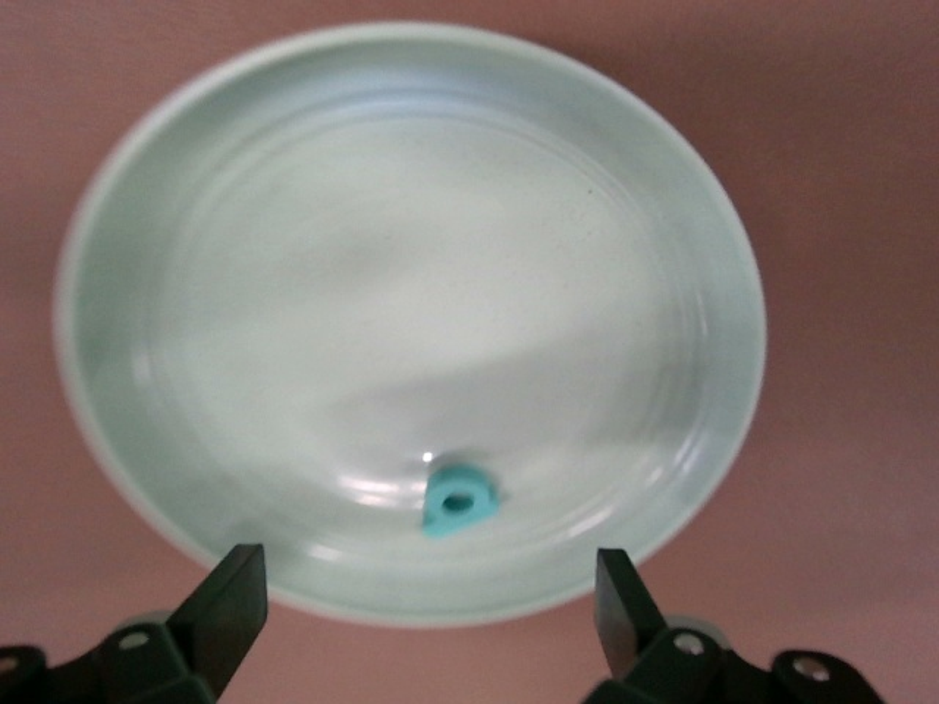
the plate seen at x=386, y=255 depth along approach from the fingertips	0.4 inches.
the plate seen at x=386, y=255 horizontal offset from tool tip	0.6 inches to the left.
Image up/down needed from the tool axis for the plate seen at x=386, y=255	Up.
